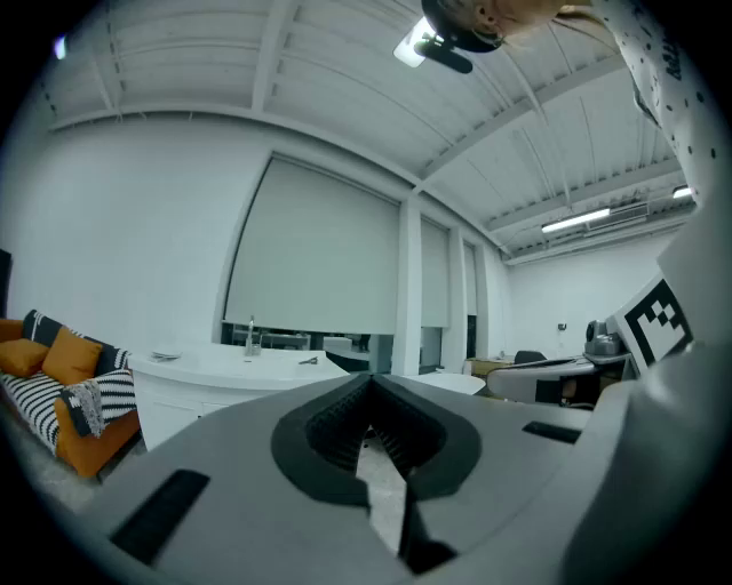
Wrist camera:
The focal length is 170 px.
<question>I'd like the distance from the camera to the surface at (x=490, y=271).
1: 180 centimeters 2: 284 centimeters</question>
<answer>2</answer>
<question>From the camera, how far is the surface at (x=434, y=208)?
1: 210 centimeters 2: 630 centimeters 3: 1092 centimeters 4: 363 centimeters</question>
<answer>1</answer>
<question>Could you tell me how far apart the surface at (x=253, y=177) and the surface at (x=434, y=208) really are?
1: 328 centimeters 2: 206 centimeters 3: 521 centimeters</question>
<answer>2</answer>
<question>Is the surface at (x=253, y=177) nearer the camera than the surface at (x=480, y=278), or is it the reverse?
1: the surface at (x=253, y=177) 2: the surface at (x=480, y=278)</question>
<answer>1</answer>
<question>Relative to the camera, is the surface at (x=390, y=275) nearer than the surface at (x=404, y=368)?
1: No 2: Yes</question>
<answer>1</answer>
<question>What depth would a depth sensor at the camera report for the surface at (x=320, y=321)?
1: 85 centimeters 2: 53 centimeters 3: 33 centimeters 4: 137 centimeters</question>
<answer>4</answer>
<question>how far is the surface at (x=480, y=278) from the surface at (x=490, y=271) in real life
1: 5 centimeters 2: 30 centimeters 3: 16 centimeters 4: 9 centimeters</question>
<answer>2</answer>
